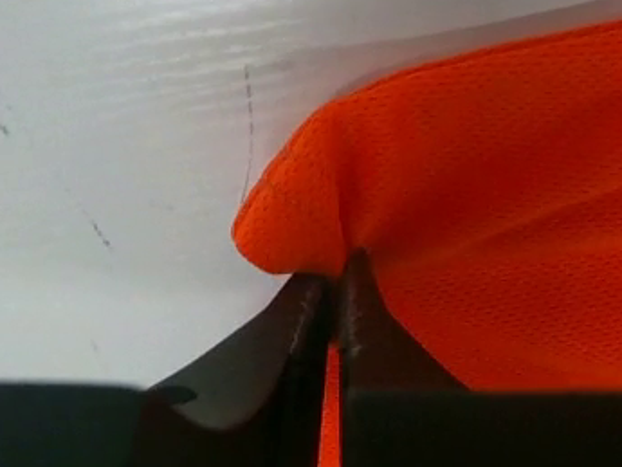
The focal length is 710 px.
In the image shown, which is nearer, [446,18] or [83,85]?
[446,18]

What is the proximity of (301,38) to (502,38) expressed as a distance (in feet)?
0.120

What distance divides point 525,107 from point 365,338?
5.4 cm

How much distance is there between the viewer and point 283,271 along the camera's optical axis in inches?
5.88

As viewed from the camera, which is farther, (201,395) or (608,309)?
(608,309)

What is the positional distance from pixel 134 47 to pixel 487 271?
3.23 inches

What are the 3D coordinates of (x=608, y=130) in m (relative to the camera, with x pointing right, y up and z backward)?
(0.053, 0.018, -0.121)

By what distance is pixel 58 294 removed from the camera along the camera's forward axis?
173 millimetres

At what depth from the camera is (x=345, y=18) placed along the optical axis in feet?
0.414

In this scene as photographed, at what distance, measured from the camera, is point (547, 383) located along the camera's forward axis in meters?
0.150

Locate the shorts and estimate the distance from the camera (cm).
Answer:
(311, 202), 13.8 cm

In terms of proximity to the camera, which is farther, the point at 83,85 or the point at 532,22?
the point at 83,85

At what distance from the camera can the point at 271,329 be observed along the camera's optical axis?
4.00 inches

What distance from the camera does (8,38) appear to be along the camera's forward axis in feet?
0.461

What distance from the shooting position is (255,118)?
0.457ft

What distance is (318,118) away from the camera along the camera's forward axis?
13.2 cm

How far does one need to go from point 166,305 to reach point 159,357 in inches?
0.65

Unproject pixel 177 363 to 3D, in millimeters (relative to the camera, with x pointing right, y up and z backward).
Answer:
(-32, -31, -178)
